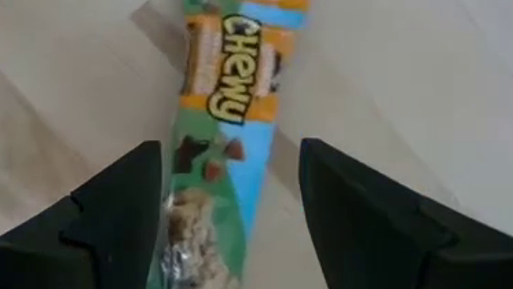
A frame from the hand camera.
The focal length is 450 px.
How far forward until the jaws are level with the orange-ended Chewy bar at (223, 156)?
2.5 cm

